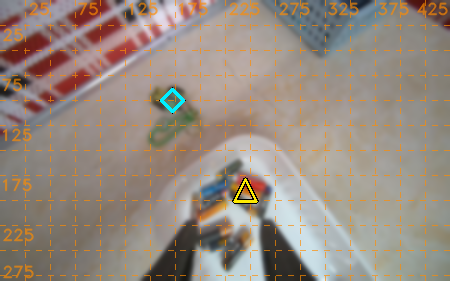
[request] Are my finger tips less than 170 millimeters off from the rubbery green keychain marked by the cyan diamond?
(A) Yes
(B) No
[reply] (B) No
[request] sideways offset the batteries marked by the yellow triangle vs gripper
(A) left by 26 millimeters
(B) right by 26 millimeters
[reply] (B) right by 26 millimeters
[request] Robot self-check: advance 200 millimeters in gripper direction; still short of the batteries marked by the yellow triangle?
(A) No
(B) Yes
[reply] (A) No
